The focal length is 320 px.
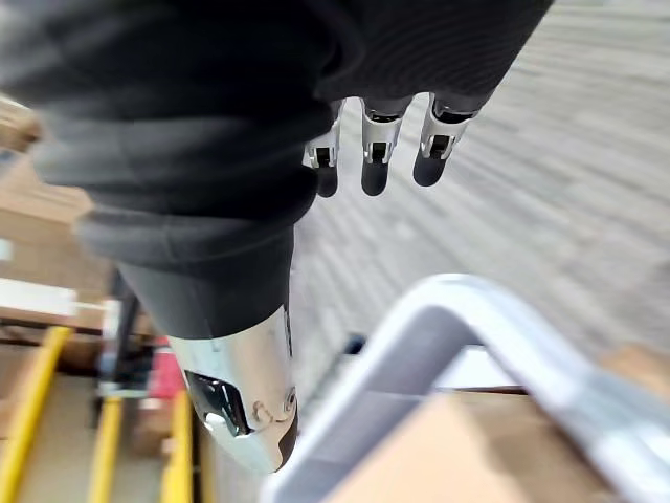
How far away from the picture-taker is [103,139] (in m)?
0.045

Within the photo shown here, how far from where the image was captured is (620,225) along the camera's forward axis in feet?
1.894

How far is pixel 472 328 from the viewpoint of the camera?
7.81 inches

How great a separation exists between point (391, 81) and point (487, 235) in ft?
2.775

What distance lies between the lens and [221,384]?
0.072 metres

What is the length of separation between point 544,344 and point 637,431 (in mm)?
51

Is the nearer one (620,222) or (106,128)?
(106,128)

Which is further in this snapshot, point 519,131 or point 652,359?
point 519,131

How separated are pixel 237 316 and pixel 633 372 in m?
0.195

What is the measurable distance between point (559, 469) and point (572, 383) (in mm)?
36

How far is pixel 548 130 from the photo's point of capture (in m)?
0.739

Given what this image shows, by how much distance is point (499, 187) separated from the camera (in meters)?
0.808

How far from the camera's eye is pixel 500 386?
0.173 meters

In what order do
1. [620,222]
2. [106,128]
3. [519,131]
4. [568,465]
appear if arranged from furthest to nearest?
1. [519,131]
2. [620,222]
3. [568,465]
4. [106,128]

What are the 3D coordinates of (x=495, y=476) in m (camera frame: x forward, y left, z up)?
(0.126, -0.067, -0.085)

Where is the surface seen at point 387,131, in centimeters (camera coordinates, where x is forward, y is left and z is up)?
(14.8, -2.8, 6.1)

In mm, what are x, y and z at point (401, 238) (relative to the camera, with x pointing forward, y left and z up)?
(1088, -257, 85)

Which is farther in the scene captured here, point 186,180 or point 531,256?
point 531,256

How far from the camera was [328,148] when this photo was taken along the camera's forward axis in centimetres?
14.9

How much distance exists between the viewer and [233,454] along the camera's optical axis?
0.296 ft

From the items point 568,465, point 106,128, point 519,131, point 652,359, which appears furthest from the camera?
point 519,131

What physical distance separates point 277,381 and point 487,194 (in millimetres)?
893

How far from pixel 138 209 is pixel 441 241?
95.3cm
